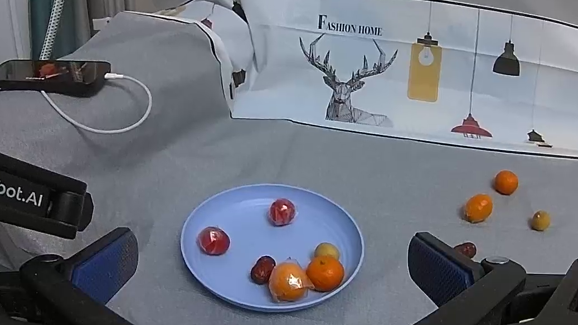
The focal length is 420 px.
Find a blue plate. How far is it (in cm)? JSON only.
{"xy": [238, 210], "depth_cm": 50.8}
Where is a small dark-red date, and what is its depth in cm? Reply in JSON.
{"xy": [260, 273], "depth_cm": 40.8}
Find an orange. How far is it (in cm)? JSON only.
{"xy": [325, 271], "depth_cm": 39.6}
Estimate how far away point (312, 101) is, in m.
0.793
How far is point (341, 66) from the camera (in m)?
0.803
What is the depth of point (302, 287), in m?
0.380
